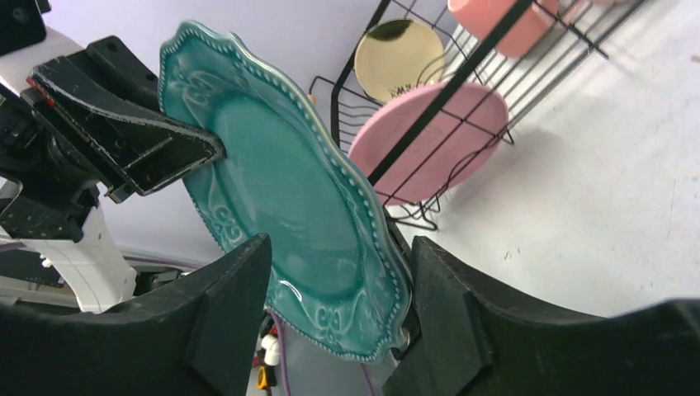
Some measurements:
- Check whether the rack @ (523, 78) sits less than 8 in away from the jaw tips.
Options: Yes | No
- No
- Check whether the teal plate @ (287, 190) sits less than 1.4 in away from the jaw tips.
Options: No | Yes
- No
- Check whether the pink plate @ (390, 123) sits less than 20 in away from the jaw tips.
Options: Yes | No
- Yes
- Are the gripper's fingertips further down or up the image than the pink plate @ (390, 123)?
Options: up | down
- down
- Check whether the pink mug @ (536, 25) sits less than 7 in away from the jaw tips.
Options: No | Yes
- No
